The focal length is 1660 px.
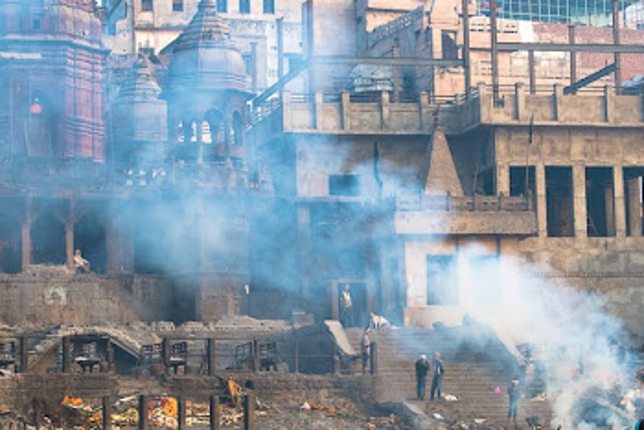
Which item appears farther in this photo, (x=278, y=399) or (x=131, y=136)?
(x=131, y=136)

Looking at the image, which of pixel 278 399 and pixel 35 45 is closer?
pixel 278 399

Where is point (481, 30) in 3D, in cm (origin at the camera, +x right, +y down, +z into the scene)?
(662, -769, 6888)

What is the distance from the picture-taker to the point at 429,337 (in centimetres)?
4344

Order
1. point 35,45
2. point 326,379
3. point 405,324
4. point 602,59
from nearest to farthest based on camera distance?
point 326,379 < point 405,324 < point 35,45 < point 602,59

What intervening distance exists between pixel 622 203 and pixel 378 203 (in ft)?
27.6

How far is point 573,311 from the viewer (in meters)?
50.6

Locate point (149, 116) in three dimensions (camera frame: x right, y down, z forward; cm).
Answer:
(-642, -367, 6195)

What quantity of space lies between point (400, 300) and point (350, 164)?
6.47 meters

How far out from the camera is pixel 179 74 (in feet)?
191

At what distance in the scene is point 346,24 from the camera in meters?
71.7

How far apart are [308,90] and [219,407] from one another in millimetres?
24561

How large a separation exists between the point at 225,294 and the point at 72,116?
1142 cm

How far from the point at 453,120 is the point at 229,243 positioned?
28.8 feet

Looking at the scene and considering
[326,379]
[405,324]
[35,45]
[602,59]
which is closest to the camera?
[326,379]

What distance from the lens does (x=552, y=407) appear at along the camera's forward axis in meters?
38.4

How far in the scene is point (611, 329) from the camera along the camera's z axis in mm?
50696

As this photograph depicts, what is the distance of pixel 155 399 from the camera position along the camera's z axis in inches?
1439

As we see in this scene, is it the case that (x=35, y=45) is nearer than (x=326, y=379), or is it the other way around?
(x=326, y=379)

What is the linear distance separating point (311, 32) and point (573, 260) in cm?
1221

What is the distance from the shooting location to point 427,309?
48.1 meters

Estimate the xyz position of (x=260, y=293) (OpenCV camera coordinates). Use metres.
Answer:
(-1.93, 2.45, 52.04)

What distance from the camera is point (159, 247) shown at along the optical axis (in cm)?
5120
